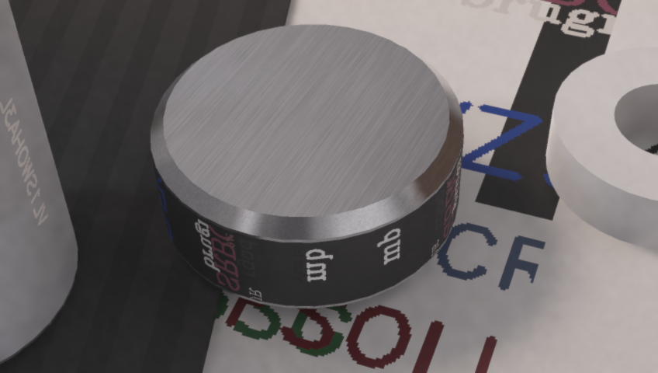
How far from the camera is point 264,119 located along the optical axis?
29.9 centimetres

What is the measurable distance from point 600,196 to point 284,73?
0.309ft

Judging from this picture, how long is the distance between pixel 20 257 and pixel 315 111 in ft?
0.282

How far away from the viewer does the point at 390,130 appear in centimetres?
29.4

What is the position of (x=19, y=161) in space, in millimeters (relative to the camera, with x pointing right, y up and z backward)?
(-72, 6, -257)

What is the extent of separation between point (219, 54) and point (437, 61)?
8.6 cm

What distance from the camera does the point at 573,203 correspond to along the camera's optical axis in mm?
321

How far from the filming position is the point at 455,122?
0.979ft

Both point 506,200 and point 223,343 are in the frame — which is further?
point 506,200

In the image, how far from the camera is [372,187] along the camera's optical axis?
280 millimetres

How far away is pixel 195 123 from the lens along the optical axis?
0.298m

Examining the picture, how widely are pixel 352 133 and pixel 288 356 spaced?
61mm

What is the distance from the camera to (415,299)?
302 millimetres

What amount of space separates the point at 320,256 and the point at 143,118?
101mm

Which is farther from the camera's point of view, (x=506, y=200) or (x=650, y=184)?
(x=506, y=200)

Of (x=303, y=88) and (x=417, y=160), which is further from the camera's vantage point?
(x=303, y=88)

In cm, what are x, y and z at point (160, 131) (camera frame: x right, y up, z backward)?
(-4.5, 1.5, -29.8)

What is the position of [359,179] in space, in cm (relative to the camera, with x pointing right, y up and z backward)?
(0.8, 0.2, -28.2)

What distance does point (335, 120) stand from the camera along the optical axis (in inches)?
11.71

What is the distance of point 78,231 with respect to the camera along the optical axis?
0.319 m

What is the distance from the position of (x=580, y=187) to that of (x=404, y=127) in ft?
0.187
